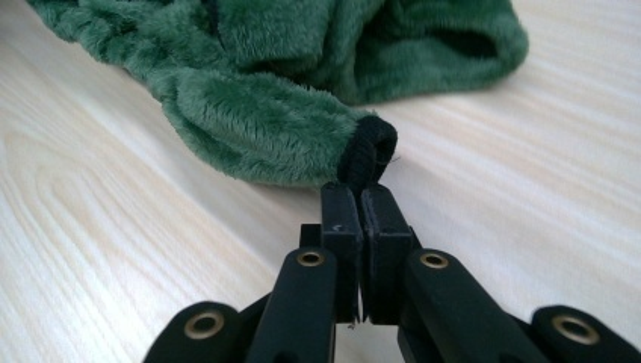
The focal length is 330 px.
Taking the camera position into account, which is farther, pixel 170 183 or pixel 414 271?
pixel 170 183

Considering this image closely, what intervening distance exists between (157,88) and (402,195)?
0.12 metres

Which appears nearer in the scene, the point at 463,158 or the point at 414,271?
the point at 414,271

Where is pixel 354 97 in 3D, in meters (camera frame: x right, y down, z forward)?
(0.018, -0.043, 0.168)

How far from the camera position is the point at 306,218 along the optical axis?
14.6 cm

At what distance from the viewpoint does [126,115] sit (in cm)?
18.5

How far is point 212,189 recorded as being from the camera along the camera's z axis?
0.16 meters

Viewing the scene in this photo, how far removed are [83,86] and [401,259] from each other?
0.22 m

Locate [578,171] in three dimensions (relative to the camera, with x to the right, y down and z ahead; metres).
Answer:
(0.116, -0.004, 0.147)

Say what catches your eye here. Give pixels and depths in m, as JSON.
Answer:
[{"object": "black cuff", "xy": [368, 153], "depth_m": 0.098}]

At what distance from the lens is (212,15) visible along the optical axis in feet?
0.50

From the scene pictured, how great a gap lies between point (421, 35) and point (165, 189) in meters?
0.16

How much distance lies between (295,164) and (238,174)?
29 mm

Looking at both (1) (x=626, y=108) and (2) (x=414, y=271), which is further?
(1) (x=626, y=108)

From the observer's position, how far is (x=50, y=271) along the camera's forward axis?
142 mm

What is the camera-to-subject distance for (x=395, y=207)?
0.269ft

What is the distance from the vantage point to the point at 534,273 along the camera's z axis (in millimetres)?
127

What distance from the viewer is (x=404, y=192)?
148 millimetres
